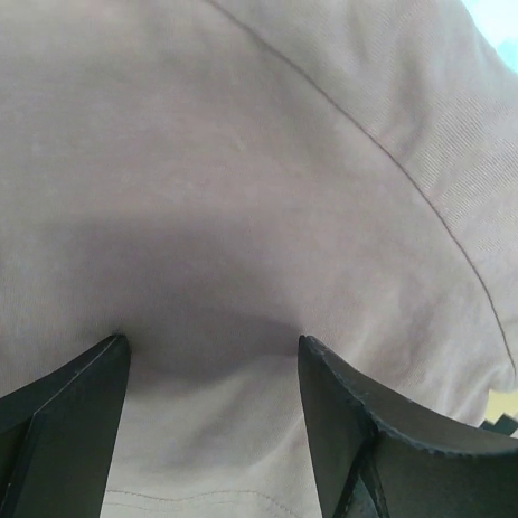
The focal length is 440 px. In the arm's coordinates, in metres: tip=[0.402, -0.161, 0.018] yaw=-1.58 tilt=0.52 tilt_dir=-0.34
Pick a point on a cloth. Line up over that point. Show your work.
Cloth: at (222, 179)
Going straight down, the gripper lands at: (210, 342)
Offset right in the picture ≈ 0.005 m
Offset up in the picture ≈ 0.054 m
Picture right, in the arm's axes = (cos(yaw), sin(yaw)) = (cos(-1.58), sin(-1.58)) = (-0.009, -1.000)
Picture up, in the arm's axes = (-sin(yaw), cos(yaw)) = (1.000, -0.009)
Move = offset right × picture right + offset up × picture up = 0.005 × (-0.009, -1.000) + 0.054 × (1.000, -0.009) = (0.054, -0.005) m
Goal = tip + move = (0.402, -0.161) + (0.054, -0.005) = (0.456, -0.166) m
Distance to move = √(0.054² + (-0.005)²) = 0.054 m
Lined up before moving (within 0.02 m)? 0.054 ≥ 0.02, so no
